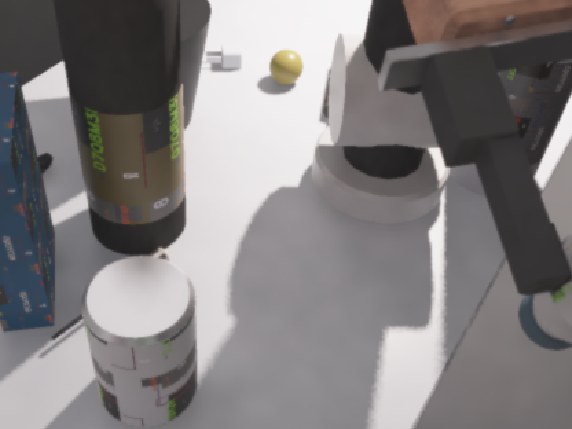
1. What is the distance between the camera and the ball at <286, 66>, in centimeters? Leave out the unit.
78.8
2. Pick the nearer of the box at <4, 198> and the point at <517, 184>.
point at <517, 184>
3. In terms of distance from the camera, by what margin does the point at <184, 33> exceed the point at <50, 281>, in centimeters? Leave out the unit.
8.7
4. Need depth of the plug at <227, 57> from the camera. Measure in centimeters. Leave out the unit.
81.7
5. Where along the depth axis is the point at <157, 288>, counting from the camera, in centimeters? Leave out the unit.
45.3
6. Is the distance from the camera to the point at <455, 332> greater than the distance to the point at <173, 413>? (yes/no)
yes
7. Can you tell how far the point at <132, 409> is from the camera, in centimeters? Leave out the unit.
47.9
8. dist the box at <4, 198> to the ball at <286, 66>, in centimeters? Leave out the unit.
41.5
